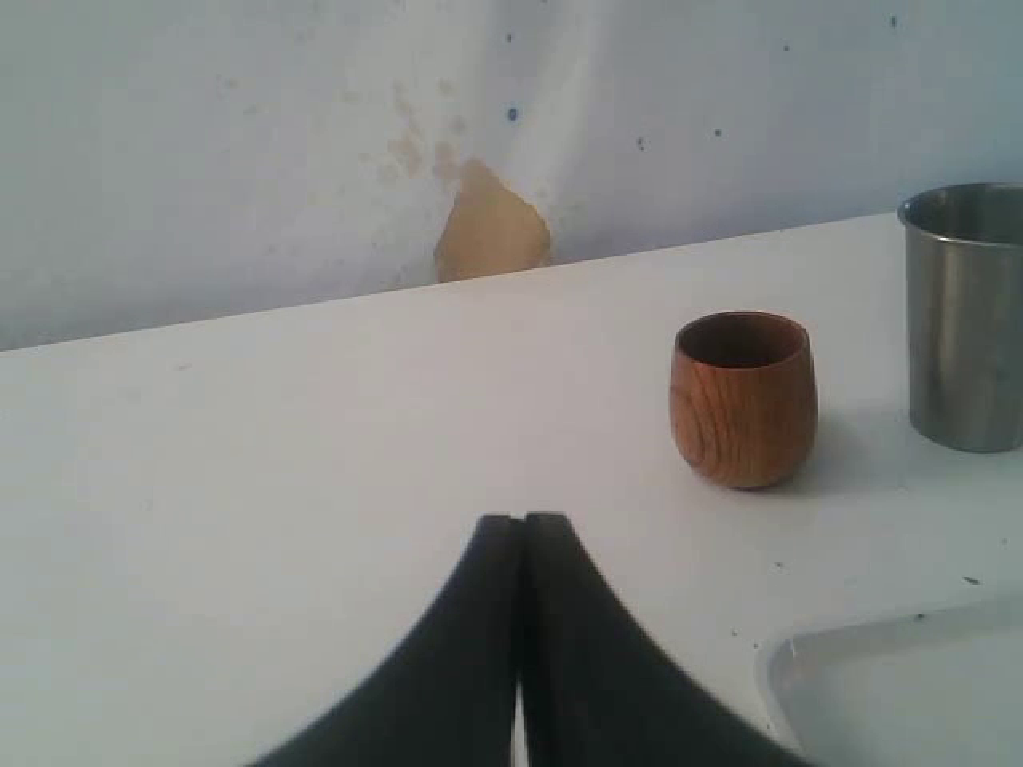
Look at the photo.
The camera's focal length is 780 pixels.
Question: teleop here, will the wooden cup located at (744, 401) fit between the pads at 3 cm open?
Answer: No.

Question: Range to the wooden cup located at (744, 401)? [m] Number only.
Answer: 0.378

